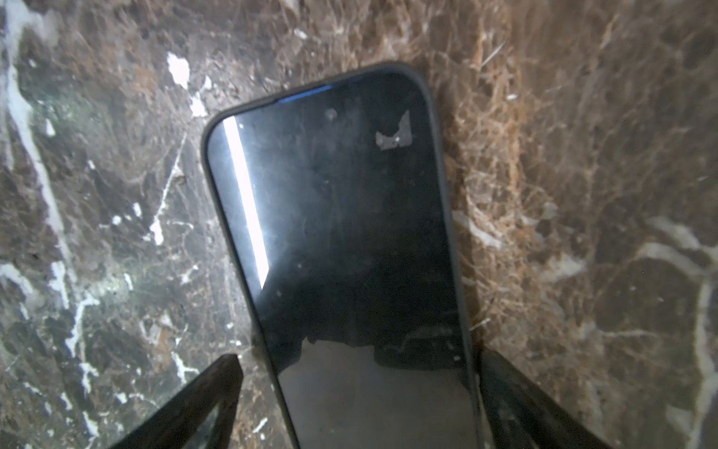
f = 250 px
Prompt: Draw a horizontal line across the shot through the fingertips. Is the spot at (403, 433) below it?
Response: Yes.

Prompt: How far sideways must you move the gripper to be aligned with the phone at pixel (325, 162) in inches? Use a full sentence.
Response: Lining my fingers up with the phone takes a sideways move of 0.4 inches left.

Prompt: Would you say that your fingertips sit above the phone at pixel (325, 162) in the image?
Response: No.

